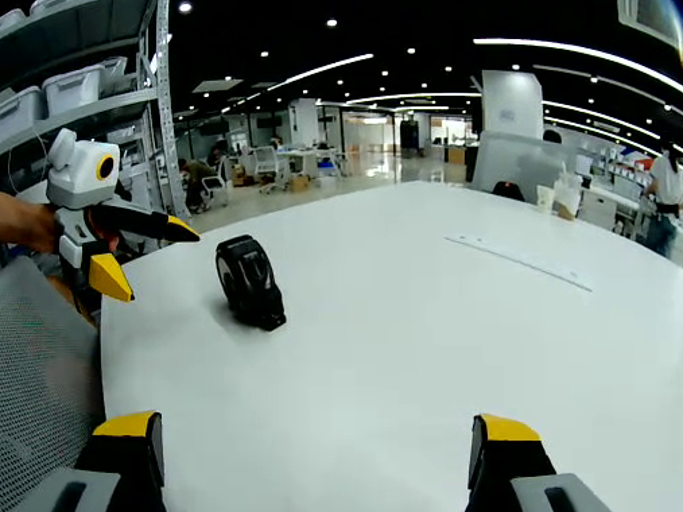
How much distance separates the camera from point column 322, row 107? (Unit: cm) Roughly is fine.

Roughly 511 cm.

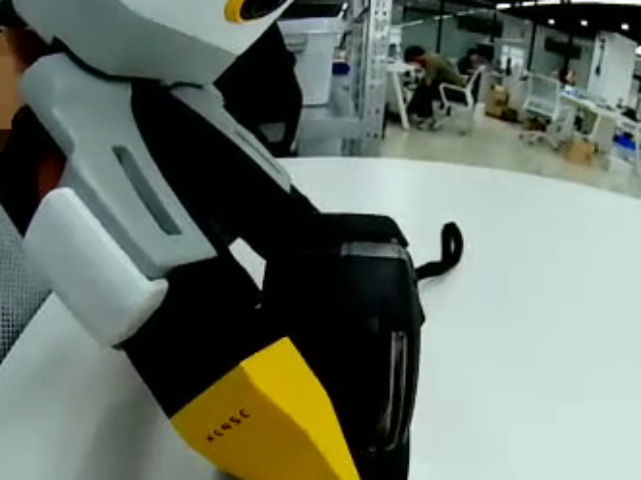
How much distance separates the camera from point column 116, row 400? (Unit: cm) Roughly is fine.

Roughly 17 cm.

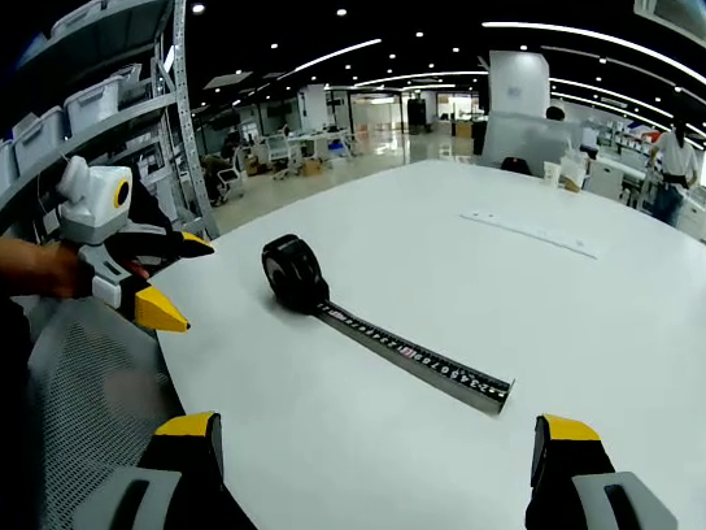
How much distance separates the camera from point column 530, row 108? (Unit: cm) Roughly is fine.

Roughly 346 cm.

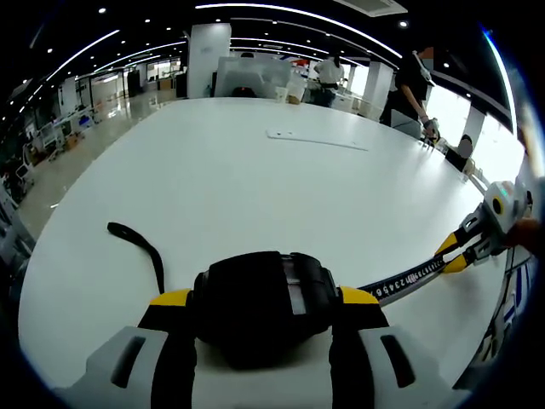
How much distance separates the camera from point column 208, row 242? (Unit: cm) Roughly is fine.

Roughly 18 cm.

